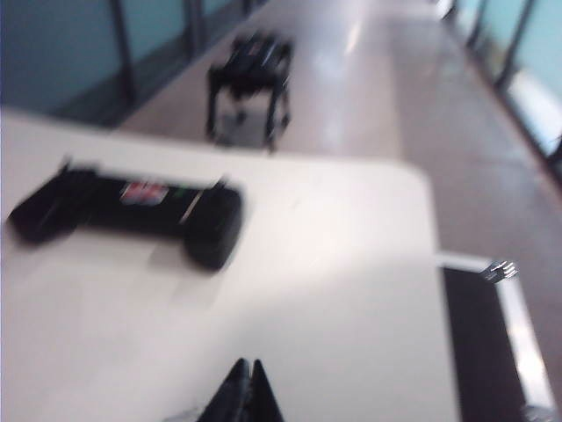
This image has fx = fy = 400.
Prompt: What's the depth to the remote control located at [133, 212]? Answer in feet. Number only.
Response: 1.3

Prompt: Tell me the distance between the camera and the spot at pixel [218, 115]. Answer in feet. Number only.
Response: 7.9

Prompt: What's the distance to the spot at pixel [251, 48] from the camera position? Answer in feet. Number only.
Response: 6.4

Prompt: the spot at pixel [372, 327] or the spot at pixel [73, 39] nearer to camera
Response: spot at pixel [372, 327]

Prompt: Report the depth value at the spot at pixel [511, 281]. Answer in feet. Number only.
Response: 2.2

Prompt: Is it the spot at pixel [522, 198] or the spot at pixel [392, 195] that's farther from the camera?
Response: spot at pixel [522, 198]

